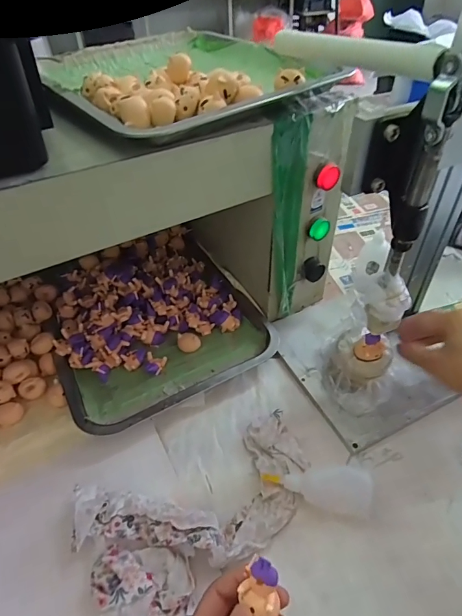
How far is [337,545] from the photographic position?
36.2 cm

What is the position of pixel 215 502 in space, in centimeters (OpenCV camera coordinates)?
(-1.5, 19.4, 39.0)

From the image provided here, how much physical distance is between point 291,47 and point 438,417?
16.21 inches

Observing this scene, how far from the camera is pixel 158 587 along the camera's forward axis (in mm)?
328

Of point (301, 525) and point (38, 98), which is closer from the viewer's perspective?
point (38, 98)

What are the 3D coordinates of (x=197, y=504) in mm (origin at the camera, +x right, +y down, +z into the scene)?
(-33, 194, 388)

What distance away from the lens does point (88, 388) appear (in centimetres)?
47.0

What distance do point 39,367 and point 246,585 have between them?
0.345 meters

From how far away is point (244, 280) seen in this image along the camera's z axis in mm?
564

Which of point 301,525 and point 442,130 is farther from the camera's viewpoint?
point 301,525

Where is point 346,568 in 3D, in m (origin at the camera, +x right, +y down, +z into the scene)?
(0.103, 0.233, 0.351)

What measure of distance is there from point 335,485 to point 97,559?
8.94 inches

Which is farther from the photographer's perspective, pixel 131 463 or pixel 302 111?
pixel 131 463

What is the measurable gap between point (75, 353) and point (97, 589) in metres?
0.248

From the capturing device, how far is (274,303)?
52.0 cm

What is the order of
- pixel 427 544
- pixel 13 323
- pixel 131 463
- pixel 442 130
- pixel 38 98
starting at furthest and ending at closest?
1. pixel 13 323
2. pixel 131 463
3. pixel 427 544
4. pixel 38 98
5. pixel 442 130

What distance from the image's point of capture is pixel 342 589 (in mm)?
339

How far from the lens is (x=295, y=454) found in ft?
1.370

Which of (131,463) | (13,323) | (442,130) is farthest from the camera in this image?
(13,323)

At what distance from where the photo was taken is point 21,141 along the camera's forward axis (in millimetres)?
284

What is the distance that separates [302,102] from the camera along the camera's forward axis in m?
0.386

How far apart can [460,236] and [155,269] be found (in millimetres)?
509

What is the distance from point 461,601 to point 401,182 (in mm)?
352
